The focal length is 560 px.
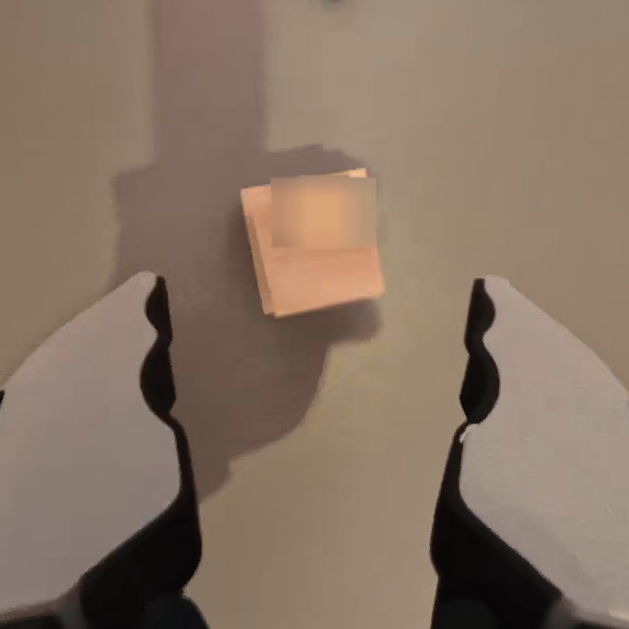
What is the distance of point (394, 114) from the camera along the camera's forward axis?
0.866ft

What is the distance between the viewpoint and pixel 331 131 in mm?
264

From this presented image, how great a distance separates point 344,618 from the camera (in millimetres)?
317

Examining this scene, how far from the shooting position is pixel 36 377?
0.302 ft

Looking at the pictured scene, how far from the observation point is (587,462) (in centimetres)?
7.8

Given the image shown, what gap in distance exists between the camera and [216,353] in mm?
282

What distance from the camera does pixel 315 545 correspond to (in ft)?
1.006

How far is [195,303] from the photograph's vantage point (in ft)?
0.906

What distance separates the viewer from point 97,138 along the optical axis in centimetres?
25.8
